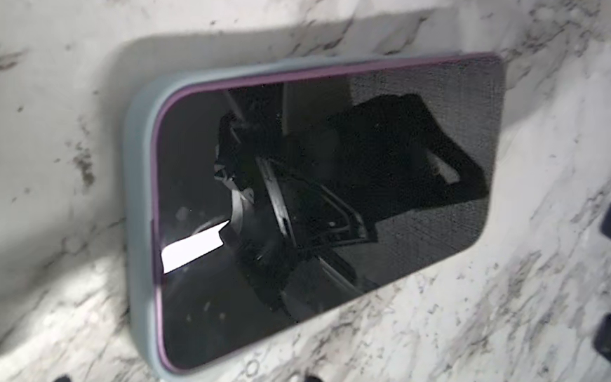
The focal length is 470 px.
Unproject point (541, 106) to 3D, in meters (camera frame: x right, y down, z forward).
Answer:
(0.115, -0.043, 0.280)

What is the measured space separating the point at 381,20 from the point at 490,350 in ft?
0.64

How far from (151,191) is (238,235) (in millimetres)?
29

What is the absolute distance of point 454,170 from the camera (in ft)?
0.63

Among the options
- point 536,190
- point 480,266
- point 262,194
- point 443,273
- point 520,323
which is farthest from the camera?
point 520,323

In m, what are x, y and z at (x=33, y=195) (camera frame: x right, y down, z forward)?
(-0.059, 0.002, 0.093)

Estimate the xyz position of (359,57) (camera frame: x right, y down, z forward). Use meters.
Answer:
(0.017, -0.042, 0.165)

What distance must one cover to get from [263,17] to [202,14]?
21 millimetres

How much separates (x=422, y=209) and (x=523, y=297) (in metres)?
0.16

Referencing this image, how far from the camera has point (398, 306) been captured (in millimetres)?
215

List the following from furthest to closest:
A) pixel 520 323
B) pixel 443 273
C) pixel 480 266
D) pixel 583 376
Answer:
pixel 583 376 → pixel 520 323 → pixel 480 266 → pixel 443 273

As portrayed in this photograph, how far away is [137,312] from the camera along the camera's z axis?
115mm

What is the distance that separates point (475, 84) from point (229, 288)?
11.8 cm

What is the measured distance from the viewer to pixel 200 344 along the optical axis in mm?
124

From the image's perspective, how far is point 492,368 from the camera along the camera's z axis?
300 mm

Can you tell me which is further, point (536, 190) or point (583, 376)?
point (583, 376)

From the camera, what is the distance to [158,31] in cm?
10.7

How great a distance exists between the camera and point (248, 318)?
0.13 m

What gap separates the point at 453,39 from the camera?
205 mm

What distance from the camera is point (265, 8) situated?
13.1 centimetres

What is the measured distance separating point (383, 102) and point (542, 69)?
0.507 feet

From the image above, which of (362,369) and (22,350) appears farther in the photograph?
(362,369)

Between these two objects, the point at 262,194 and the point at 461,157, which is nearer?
the point at 262,194
